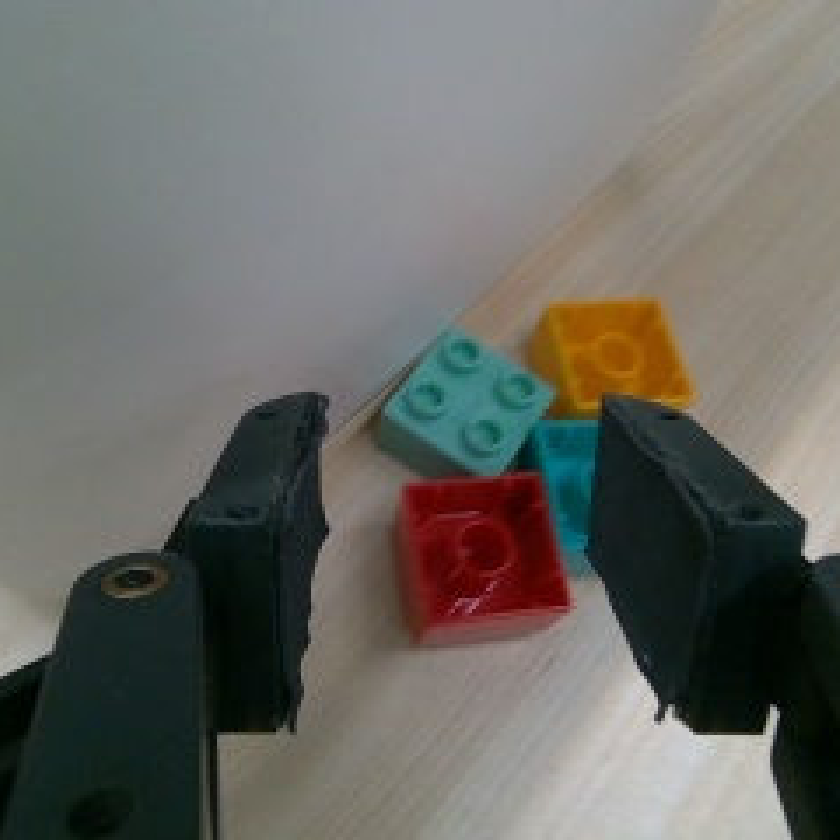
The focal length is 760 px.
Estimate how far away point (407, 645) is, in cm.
17.2
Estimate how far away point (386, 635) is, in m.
0.17
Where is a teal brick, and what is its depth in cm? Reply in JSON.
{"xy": [463, 411], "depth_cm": 18.2}
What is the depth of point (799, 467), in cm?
20.8
